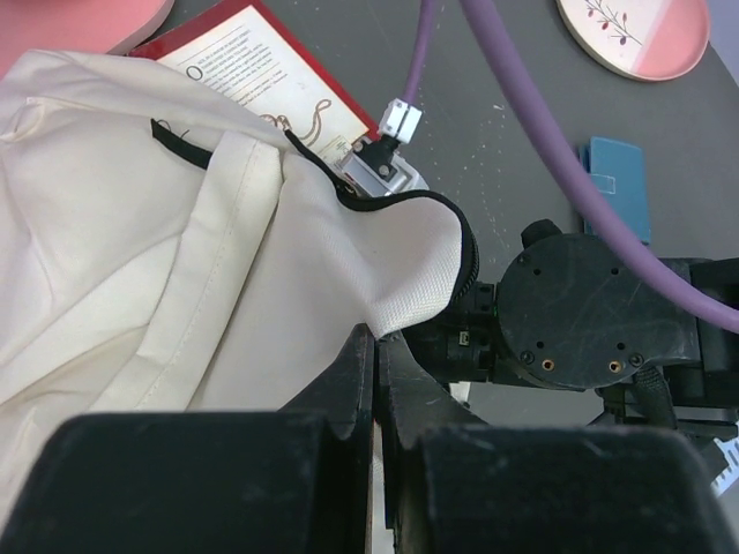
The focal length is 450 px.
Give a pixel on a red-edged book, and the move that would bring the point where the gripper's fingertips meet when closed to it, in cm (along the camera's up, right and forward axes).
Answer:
(260, 75), offset (19.8, -10.3, 24.7)

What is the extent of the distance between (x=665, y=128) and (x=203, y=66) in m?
0.500

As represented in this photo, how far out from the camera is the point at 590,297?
166mm

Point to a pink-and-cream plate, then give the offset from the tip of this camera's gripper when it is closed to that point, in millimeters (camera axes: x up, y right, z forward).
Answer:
[635,35], offset (304, 305, 375)

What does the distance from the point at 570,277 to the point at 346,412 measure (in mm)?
120

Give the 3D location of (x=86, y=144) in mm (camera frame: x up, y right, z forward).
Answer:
(86, -187, 289)

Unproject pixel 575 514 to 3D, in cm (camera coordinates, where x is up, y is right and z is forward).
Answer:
(-1.6, 1.3, 2.9)

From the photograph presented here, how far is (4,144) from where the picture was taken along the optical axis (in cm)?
28.4

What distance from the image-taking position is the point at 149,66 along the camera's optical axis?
1.066 ft

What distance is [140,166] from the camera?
0.967 feet

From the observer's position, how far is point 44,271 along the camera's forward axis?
26.4 cm

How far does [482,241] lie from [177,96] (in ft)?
0.938

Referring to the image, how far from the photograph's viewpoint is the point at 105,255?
0.915 ft

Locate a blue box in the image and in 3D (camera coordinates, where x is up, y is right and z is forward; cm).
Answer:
(613, 173), at (10.5, 24.1, 45.4)

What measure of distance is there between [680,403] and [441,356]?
0.367 ft

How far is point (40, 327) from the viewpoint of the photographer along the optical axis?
260 mm

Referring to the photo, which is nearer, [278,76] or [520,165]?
[278,76]

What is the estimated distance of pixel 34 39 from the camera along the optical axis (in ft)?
1.127

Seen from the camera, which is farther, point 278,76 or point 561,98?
point 561,98

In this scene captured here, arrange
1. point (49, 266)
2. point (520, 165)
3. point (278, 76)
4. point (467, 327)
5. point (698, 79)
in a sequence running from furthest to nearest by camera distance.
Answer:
1. point (698, 79)
2. point (520, 165)
3. point (278, 76)
4. point (49, 266)
5. point (467, 327)
